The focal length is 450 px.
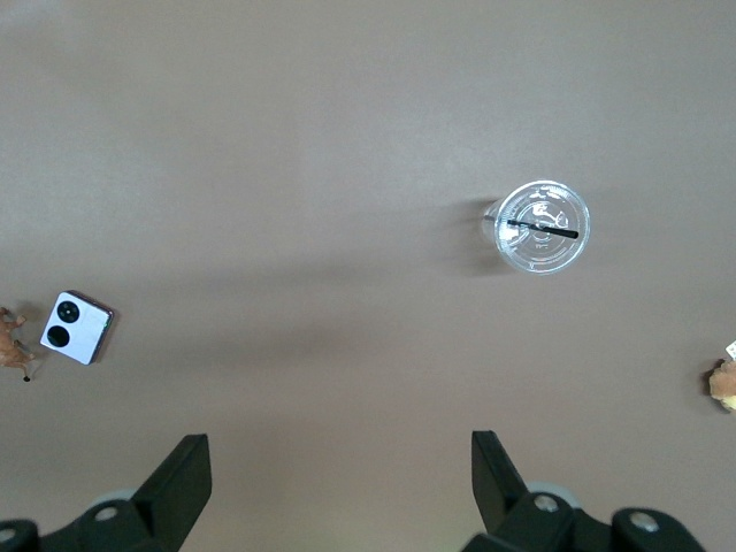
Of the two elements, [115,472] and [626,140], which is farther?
[115,472]

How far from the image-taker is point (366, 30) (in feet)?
1.841

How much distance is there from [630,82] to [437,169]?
0.267m

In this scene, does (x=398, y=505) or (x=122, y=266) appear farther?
(x=398, y=505)

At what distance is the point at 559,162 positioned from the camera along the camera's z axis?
0.580 m

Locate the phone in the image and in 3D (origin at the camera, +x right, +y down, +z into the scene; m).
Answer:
(76, 328), at (-0.408, 0.070, 0.611)

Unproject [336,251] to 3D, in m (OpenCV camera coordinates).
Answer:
(-0.047, -0.036, 0.605)

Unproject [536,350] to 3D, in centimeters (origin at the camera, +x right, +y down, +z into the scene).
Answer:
(23.1, 10.1, 62.0)

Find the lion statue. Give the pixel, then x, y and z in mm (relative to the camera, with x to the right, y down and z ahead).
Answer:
(13,343), at (-498, 91, 614)

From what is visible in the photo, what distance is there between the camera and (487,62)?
56.3 cm

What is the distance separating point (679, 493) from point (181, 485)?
2.537ft

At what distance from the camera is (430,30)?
0.559 metres

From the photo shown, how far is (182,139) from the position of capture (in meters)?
0.587

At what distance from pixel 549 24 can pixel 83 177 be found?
25.24 inches

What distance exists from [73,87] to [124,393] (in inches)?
16.74

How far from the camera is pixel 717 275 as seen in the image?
23.51 inches

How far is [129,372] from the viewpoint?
2.094ft

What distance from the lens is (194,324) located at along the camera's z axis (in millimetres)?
625
